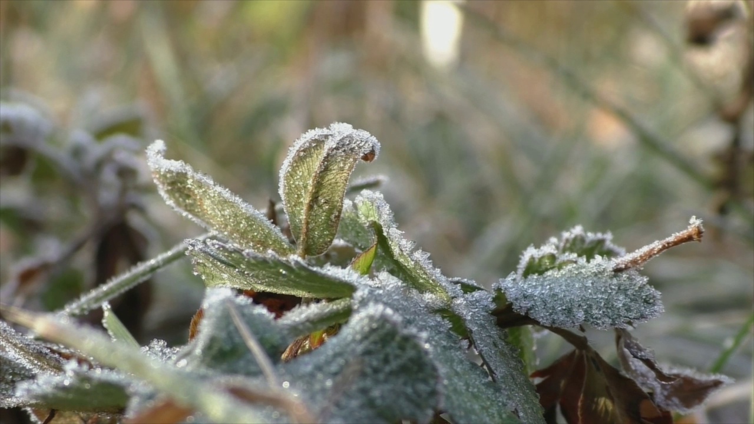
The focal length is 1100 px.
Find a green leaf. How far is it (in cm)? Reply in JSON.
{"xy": [268, 271], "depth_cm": 14.8}
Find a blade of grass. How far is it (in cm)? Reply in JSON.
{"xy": [125, 280], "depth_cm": 18.9}
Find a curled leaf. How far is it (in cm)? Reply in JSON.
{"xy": [213, 204], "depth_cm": 16.2}
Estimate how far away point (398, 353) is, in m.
0.131
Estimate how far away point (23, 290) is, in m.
0.255
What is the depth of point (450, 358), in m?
0.145
